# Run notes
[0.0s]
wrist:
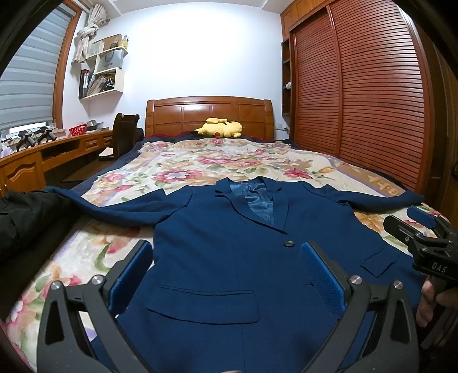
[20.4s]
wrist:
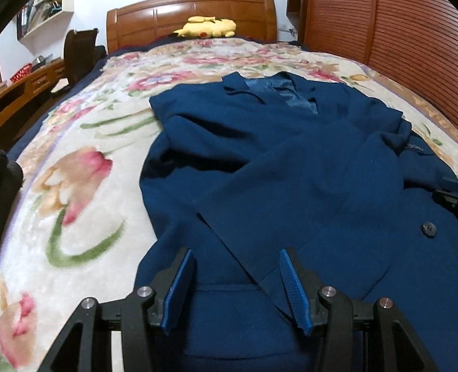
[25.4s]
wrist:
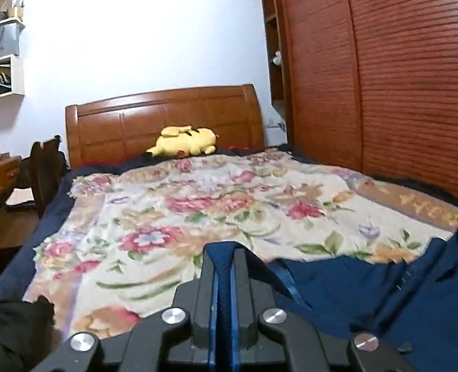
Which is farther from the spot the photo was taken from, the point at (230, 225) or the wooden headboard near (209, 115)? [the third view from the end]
The wooden headboard near (209, 115)
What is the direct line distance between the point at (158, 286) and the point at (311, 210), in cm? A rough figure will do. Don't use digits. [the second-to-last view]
Eleven centimetres
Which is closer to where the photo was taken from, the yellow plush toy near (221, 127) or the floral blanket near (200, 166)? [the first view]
The floral blanket
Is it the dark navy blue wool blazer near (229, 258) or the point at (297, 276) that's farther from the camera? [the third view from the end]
The dark navy blue wool blazer near (229, 258)
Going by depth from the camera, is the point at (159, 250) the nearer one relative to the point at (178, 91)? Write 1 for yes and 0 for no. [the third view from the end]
1
